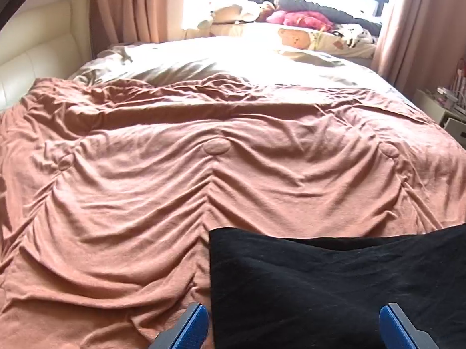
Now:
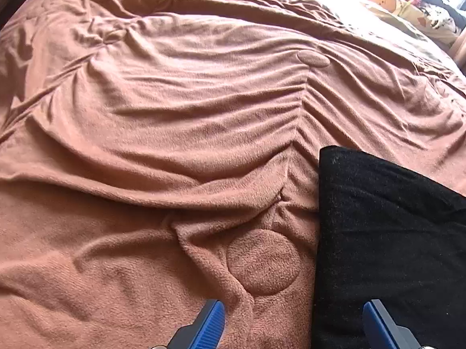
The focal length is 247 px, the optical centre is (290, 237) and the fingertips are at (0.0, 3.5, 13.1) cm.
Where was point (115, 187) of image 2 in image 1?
[94, 299]
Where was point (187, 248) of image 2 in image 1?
[140, 330]
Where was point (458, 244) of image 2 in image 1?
[335, 287]
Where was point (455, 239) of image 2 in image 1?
[331, 284]
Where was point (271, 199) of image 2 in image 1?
[183, 288]
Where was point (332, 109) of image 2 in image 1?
[232, 193]
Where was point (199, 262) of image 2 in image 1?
[148, 337]
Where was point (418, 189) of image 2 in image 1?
[283, 248]
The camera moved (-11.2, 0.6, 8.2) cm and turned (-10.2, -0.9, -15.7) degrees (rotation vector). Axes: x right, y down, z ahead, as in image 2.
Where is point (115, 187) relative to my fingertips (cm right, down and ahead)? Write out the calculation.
In image 1: (94, 299)
Lens distortion: too large to triangulate
Estimated depth ~ 15.8 cm
Right of the camera ~ -13.9 cm
Down from the camera ~ -4.0 cm
From the fingertips = (right, down, depth) - fingertips = (-13.9, -4.0, 15.8) - (0.0, 3.5, 13.1) = (-13.9, -7.5, 2.7) cm
Between the fingers? no
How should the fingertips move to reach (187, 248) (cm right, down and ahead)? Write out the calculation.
In image 1: (140, 330)
Lens distortion: too large to triangulate
Estimated depth ~ 15.5 cm
Right of the camera ~ -6.9 cm
Down from the camera ~ 0.7 cm
From the fingertips = (right, down, depth) - fingertips = (-6.9, 0.7, 15.5) - (0.0, 3.5, 13.1) = (-6.9, -2.8, 2.4) cm
Between the fingers? no
